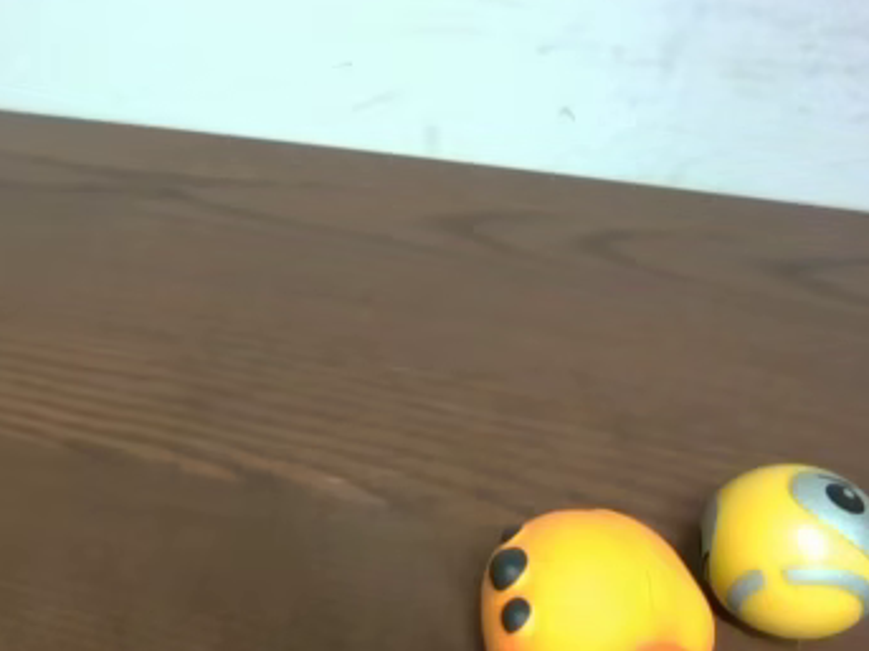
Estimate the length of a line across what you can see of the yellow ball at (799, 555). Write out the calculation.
Physical size ≈ 5.6 cm
Opposite edges: (799, 464), (799, 637)
Size in the image = 637 − 464 = 173 px
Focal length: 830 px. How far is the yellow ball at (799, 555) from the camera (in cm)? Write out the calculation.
Distance = focal length × physical size ÷ size in the image = 830 × 5.6 ÷ 173 = 26.9 cm
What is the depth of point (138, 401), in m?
0.38
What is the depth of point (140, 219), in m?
0.51
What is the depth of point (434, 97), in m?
0.57
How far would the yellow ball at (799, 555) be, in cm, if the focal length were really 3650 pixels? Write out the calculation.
Distance = focal length × physical size ÷ size in the image = 3650 × 5.6 ÷ 173 = 118.2 cm
